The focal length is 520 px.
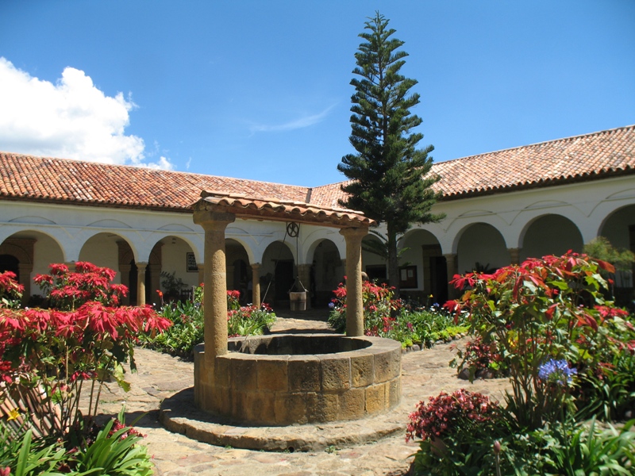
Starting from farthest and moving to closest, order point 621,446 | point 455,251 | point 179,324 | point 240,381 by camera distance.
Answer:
point 455,251 > point 179,324 > point 240,381 > point 621,446

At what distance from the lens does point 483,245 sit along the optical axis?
17.0 metres

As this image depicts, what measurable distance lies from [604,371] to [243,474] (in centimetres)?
313

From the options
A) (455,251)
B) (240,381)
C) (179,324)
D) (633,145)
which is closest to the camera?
(240,381)

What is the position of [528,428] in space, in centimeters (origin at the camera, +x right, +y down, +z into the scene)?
(143, 129, 350)

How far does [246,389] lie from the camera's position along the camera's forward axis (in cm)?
505

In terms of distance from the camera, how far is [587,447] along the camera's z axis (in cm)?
313

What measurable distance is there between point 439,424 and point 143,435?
2.19m

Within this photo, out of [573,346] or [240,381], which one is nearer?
[573,346]

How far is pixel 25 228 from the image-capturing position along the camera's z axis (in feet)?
42.5

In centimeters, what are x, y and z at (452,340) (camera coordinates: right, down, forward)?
(282, 216, 1085)

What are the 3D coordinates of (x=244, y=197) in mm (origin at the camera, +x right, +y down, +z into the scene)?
(-813, -444, 5730)

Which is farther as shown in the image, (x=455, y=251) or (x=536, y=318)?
(x=455, y=251)

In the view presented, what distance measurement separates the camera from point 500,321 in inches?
139

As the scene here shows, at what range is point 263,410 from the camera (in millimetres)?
4973

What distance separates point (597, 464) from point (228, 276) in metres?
17.5

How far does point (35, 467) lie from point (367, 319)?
760cm

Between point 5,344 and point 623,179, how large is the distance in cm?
1273

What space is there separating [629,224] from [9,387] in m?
15.0

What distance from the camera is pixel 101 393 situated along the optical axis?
22.7 feet

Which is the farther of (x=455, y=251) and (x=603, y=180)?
(x=455, y=251)

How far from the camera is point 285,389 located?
195 inches

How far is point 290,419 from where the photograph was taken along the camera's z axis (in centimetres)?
493
